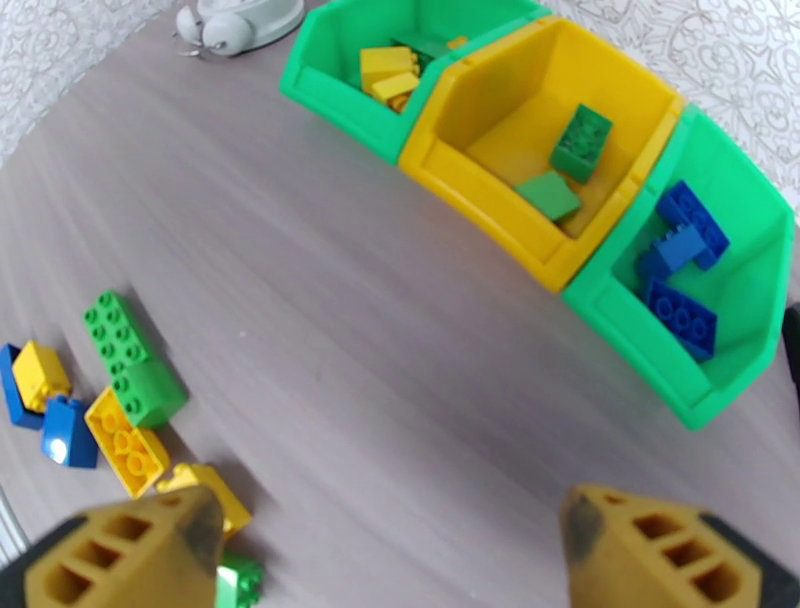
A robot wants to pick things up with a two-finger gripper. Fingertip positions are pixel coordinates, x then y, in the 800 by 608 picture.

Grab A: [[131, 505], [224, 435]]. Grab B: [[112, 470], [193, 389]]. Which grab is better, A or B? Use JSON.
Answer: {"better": "B", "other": "off_balance"}

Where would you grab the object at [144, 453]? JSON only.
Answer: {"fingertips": [[109, 469], [194, 391]]}

